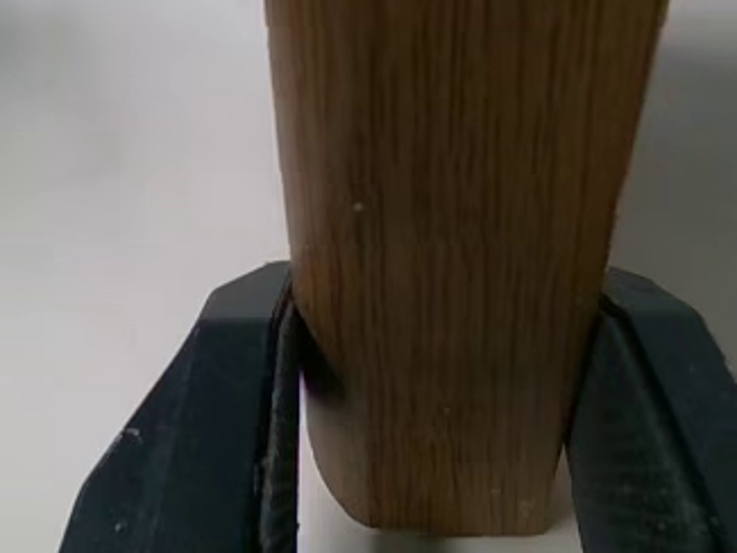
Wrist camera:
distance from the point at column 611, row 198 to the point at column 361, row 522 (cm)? 5.6 centimeters
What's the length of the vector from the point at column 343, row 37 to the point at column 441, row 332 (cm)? 2.9 centimeters
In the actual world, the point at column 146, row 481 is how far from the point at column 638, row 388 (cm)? 3.8 centimeters
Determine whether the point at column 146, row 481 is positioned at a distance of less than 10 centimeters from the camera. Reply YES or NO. YES
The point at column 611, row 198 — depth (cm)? 7.0 centimeters
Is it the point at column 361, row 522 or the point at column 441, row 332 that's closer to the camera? The point at column 441, row 332
